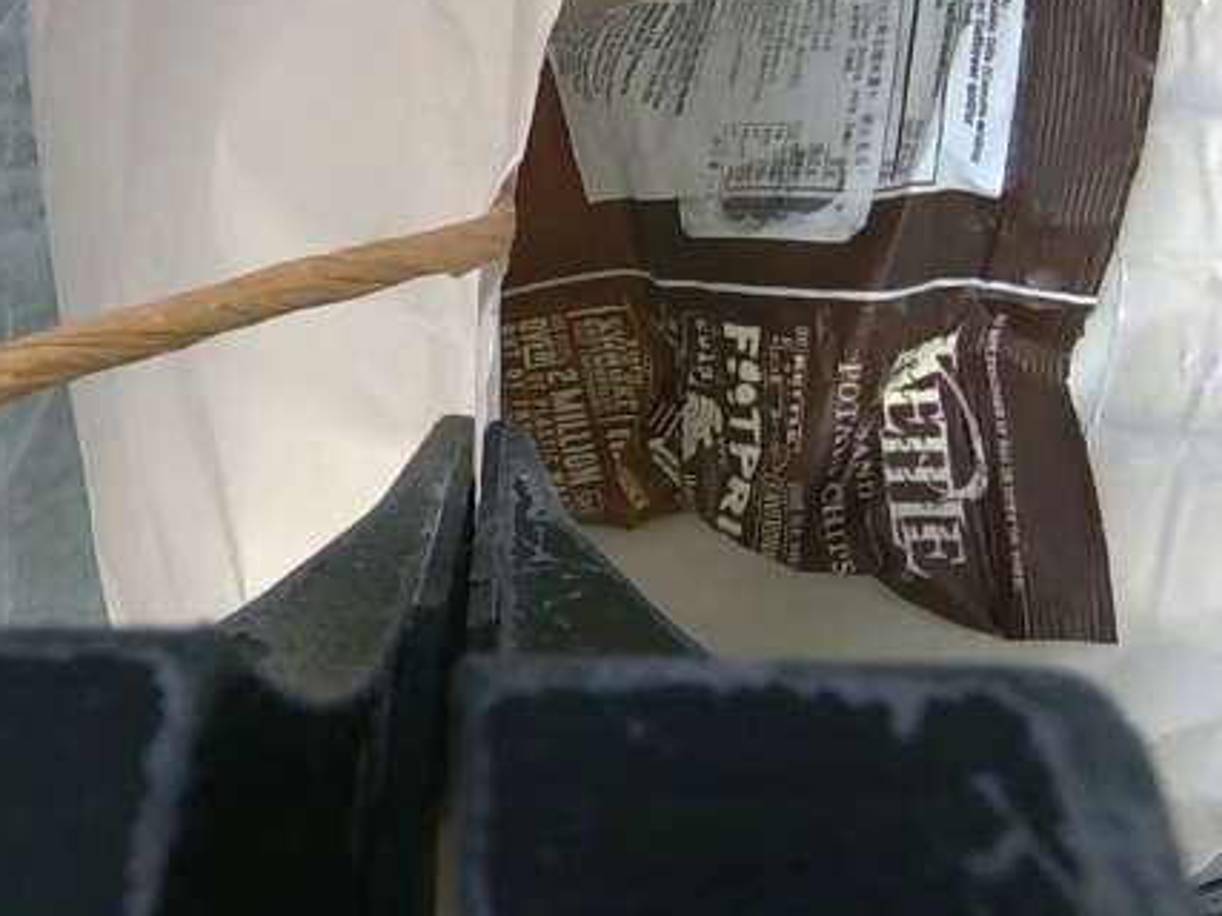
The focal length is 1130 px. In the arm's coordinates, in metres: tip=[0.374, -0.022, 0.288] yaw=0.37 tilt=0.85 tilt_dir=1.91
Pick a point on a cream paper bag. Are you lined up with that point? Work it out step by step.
Cream paper bag: pixel (279, 44)
Spot straight below the gripper: (525, 366)
Error right in the picture ≈ -0.043 m
Error up in the picture ≈ 0.063 m
Picture right, in the arm's axes = (cos(yaw), sin(yaw)) = (cos(0.37), sin(0.37)) = (0.932, 0.362)
Picture up, in the arm's axes = (-sin(yaw), cos(yaw)) = (-0.362, 0.932)
Move = error right · picture right + error up · picture up = -0.043 · (0.932, 0.362) + 0.063 · (-0.362, 0.932) = (-0.063, 0.043) m
Goal = tip + move = (0.374, -0.022) + (-0.063, 0.043) = (0.311, 0.021) m
Distance to move = √((-0.063)² + 0.043²) = 0.076 m
Lined up (within 0.02 m)? 0.076 ≥ 0.02, so no
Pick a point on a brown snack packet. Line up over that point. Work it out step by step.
Brown snack packet: pixel (857, 147)
Spot straight below the gripper: (525, 366)
Error right in the picture ≈ 0.068 m
Error up in the picture ≈ 0.051 m
Picture right, in the arm's axes = (cos(yaw), sin(yaw)) = (cos(0.37), sin(0.37)) = (0.932, 0.362)
Picture up, in the arm's axes = (-sin(yaw), cos(yaw)) = (-0.362, 0.932)
Move = error right · picture right + error up · picture up = 0.068 · (0.932, 0.362) + 0.051 · (-0.362, 0.932) = (0.045, 0.072) m
Goal = tip + move = (0.374, -0.022) + (0.045, 0.072) = (0.419, 0.050) m
Distance to move = √(0.045² + 0.072²) = 0.085 m
Lined up to begin with (within 0.02 m)? 0.085 ≥ 0.02, so no
